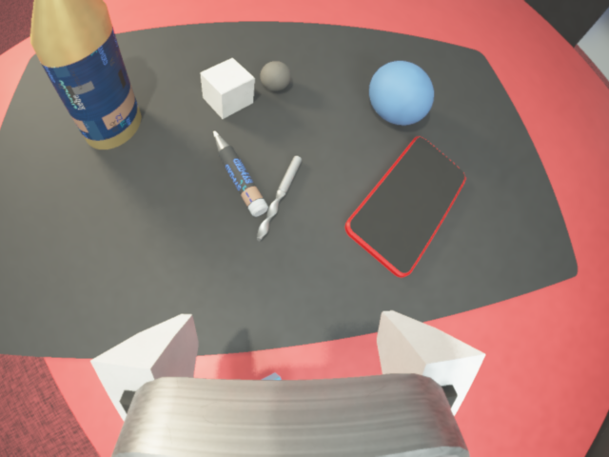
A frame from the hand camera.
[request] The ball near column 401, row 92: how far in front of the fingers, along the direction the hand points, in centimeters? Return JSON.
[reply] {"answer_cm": 19}
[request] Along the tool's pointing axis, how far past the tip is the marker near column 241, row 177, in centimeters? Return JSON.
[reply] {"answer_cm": 15}
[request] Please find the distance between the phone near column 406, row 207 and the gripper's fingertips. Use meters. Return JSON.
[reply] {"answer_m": 0.19}
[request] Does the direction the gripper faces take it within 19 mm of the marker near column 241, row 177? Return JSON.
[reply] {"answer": false}
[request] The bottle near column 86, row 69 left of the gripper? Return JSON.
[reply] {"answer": true}
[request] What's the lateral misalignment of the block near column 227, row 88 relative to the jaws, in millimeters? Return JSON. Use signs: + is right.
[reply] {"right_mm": -50}
